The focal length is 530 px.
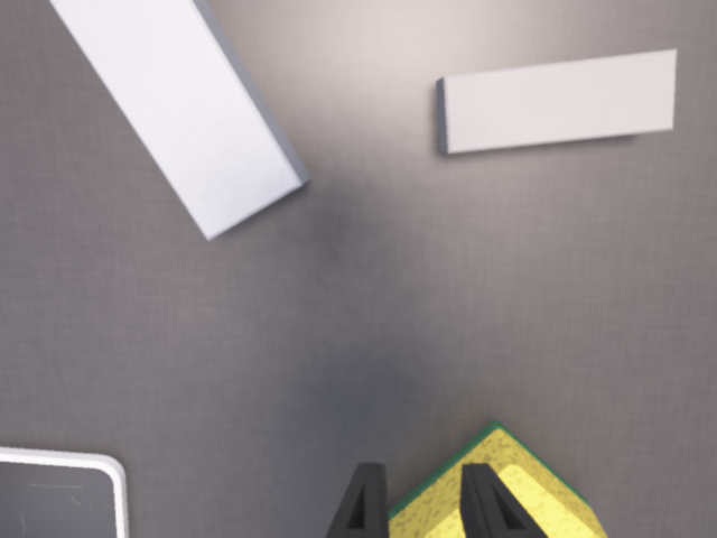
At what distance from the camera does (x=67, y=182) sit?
0.711 feet

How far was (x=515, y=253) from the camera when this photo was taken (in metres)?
0.22

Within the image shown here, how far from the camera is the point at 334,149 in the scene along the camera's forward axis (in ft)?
0.69

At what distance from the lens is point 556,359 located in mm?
231

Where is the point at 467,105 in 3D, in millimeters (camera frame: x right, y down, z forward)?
(37, -55, 179)

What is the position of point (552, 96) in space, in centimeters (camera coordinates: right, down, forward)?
(6.5, -5.7, 17.8)

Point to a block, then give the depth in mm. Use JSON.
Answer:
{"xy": [188, 103], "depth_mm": 180}

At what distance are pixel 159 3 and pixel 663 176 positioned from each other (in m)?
0.19

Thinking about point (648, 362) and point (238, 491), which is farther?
point (238, 491)

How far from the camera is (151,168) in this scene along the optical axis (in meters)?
0.21

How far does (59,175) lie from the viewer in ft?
0.71

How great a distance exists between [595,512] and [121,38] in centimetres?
27.8

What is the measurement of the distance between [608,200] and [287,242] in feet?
0.43

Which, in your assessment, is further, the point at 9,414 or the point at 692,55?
the point at 9,414

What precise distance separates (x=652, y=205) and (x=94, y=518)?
28.1 cm

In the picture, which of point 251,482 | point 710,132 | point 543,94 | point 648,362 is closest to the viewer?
point 543,94

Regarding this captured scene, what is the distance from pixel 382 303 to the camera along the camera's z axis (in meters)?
0.23

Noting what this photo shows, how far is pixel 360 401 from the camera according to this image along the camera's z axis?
0.24 m
